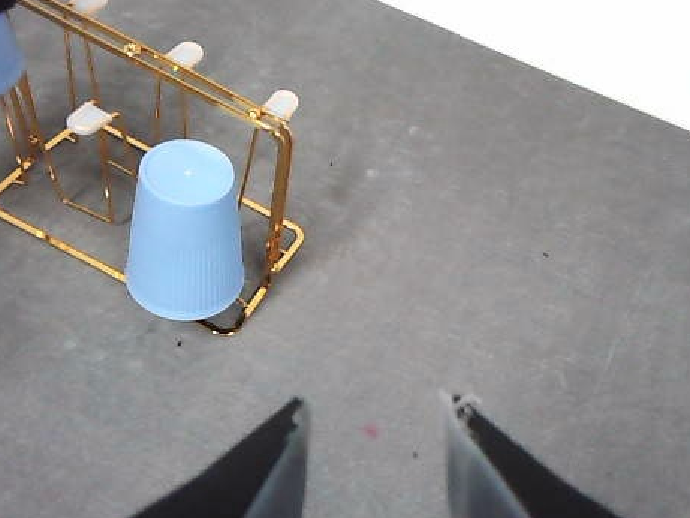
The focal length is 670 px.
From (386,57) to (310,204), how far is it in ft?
0.799

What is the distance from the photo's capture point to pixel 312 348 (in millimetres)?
530

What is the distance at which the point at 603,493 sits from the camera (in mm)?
502

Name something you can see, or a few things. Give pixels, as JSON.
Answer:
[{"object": "rack", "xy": [144, 47]}]

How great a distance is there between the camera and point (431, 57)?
784mm

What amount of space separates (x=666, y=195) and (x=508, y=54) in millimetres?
255

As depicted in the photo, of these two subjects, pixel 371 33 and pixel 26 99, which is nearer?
pixel 26 99

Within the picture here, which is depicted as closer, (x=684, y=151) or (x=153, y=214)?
(x=153, y=214)

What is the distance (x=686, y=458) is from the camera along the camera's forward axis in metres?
0.533

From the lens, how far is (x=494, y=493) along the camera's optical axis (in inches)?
3.75

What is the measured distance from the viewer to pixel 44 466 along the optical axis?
44.2 cm

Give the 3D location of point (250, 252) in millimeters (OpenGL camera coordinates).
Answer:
(-79, 6, -575)

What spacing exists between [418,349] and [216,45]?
15.41 inches

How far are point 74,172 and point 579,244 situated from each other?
0.466m

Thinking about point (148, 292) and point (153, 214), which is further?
point (148, 292)

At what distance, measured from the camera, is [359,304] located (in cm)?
56.4

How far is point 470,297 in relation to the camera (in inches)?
23.25

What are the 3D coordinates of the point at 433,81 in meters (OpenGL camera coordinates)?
(0.099, 0.198, -0.758)
